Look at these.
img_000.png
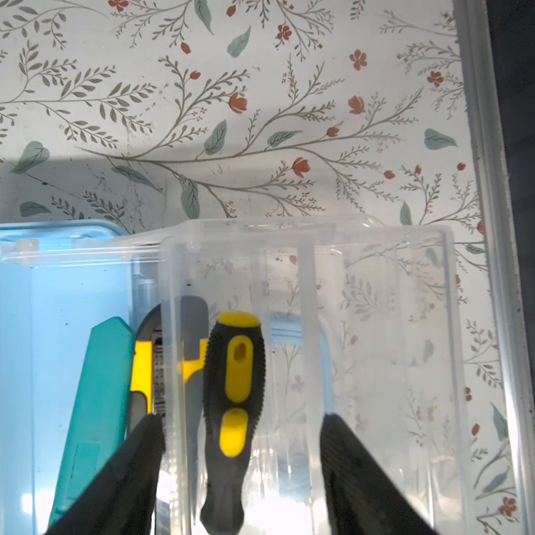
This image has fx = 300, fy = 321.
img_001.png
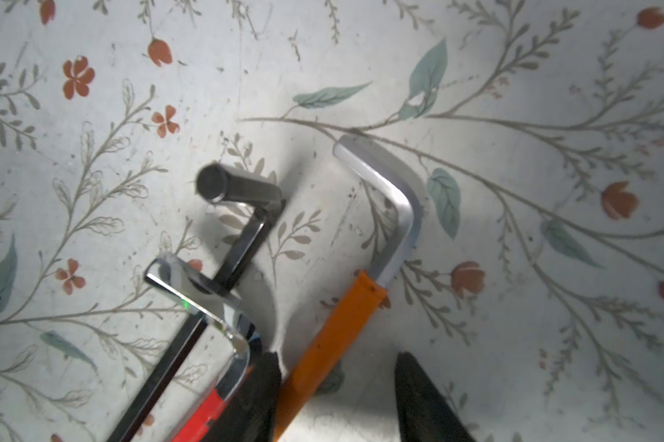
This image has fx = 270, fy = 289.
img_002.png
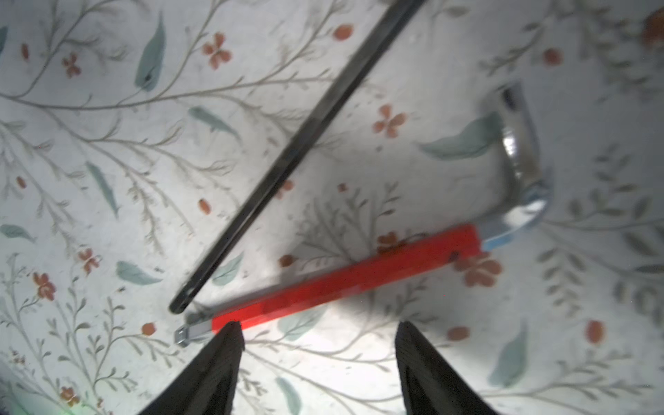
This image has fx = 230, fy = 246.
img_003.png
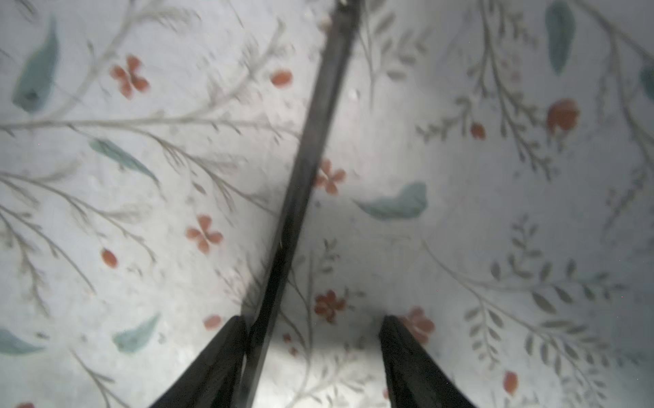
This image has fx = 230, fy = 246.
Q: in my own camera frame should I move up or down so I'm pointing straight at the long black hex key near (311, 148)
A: up
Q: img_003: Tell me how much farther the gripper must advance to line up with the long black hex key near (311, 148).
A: 2.5 centimeters
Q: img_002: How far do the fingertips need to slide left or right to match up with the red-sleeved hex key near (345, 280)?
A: right: 1.3 centimeters
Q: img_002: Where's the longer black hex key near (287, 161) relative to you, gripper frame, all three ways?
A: left: 1.3 centimeters / up: 5.6 centimeters / forward: 3.9 centimeters
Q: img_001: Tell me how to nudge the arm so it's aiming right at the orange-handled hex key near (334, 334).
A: left: 0.1 centimeters / up: 1.4 centimeters
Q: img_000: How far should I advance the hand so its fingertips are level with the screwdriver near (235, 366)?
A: 2.5 centimeters
